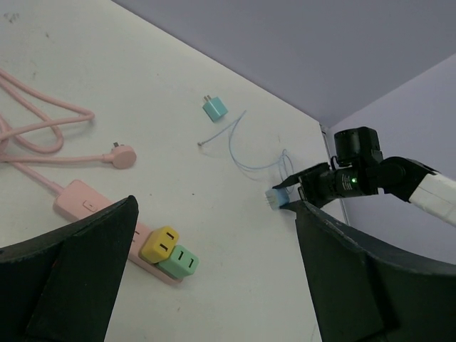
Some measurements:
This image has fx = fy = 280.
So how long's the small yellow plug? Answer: 0.054 m
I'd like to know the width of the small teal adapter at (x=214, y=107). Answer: 0.042 m
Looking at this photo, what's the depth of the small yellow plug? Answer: 0.348 m
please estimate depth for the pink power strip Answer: 0.357 m
